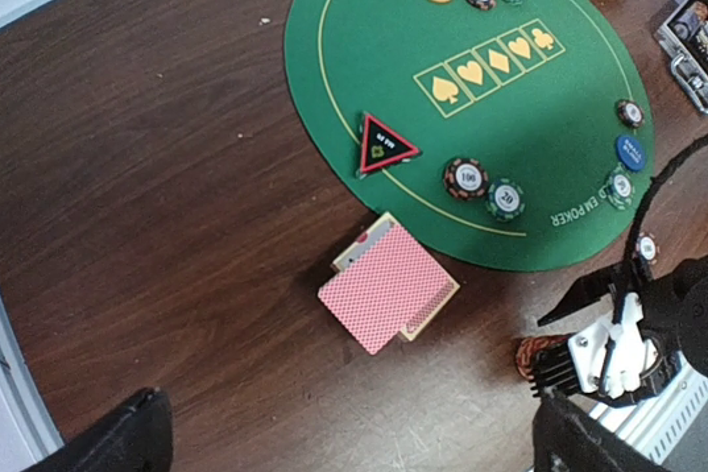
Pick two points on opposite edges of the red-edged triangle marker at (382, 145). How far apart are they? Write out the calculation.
Real size: about 5.6 cm
Edges: (361, 144), (420, 149)
Apparent size = sqrt((420 - 361)^2 + (149 - 144)^2) = 59 px
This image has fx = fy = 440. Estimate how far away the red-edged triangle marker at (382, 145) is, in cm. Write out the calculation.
Depth = focal length * real size / apparent size = 440 * 5.6 / 59 = 41.8 cm
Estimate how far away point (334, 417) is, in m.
0.331
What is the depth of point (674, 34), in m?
0.546
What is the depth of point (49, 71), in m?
0.394
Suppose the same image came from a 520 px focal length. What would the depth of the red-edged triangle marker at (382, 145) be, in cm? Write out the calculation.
Depth = focal length * real size / apparent size = 520 * 5.6 / 59 = 49.4 cm
